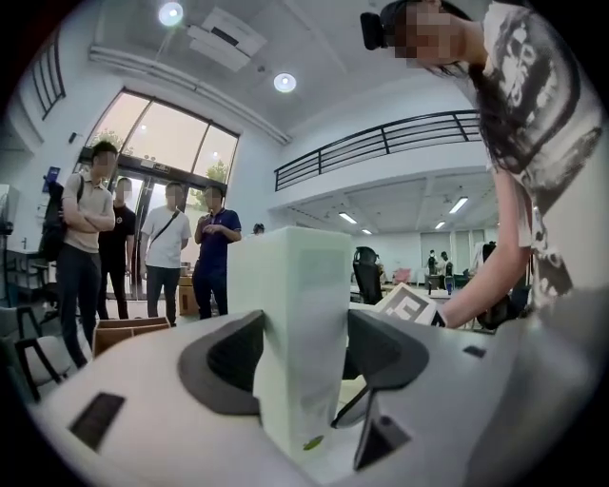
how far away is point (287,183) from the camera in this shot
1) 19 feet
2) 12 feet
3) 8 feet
2)
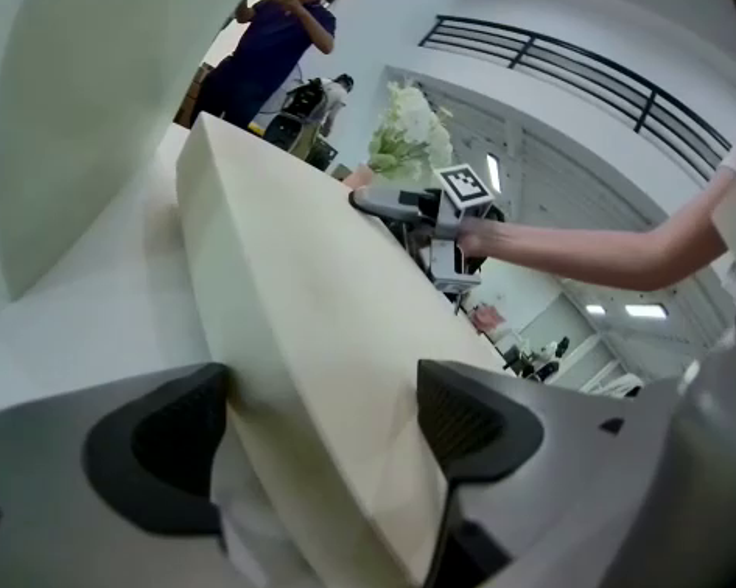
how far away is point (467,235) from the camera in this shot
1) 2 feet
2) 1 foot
2)
